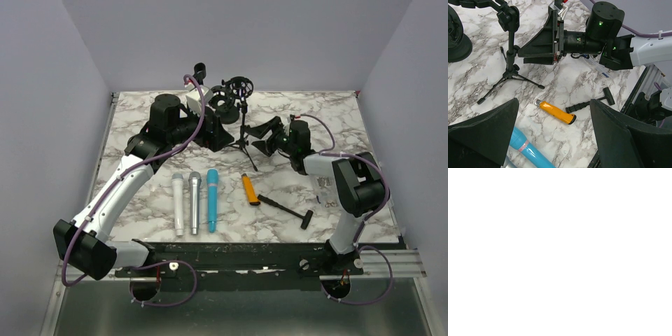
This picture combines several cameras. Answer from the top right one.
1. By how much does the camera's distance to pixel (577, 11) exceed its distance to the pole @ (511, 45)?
15.2 inches more distance.
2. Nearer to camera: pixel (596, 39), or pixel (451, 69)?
It looks like pixel (596, 39) is nearer.
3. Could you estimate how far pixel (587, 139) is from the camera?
Pixel (587, 139) sits about 18.2 inches away.
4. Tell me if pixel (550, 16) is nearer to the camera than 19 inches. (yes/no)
yes
